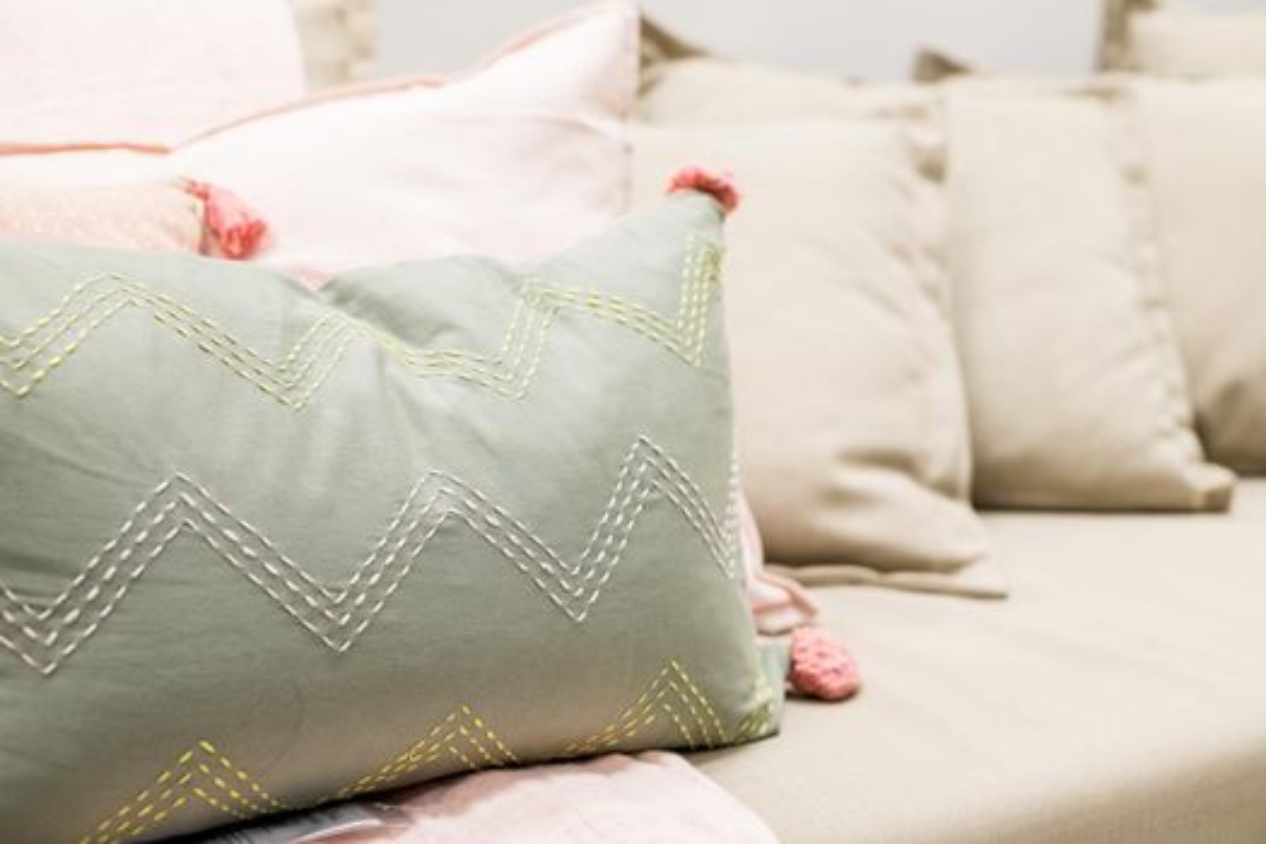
- Report the depth value at the beige cushion near <842, 348>.
Options: 1.86 metres | 3.04 metres | 4.97 metres
- 1.86 metres
- Whats the length of the beige cushion near <842, 348>
Options: 0.05 metres | 0.10 metres | 0.20 metres | 0.42 metres
- 0.42 metres
